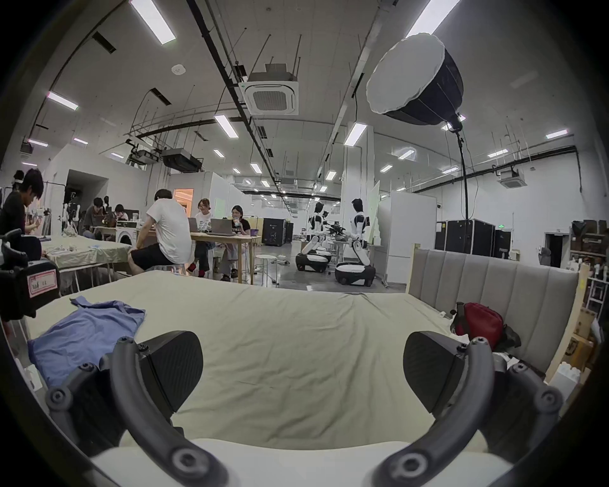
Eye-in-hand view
Weighing pixel 190,176 against pixel 285,187 for camera distance, the nearer is pixel 190,176.
The distance separating pixel 190,176 and pixel 177,158 is roughly 1.36 m.
Out of pixel 303,146 and pixel 247,177, closest to the camera is pixel 303,146.
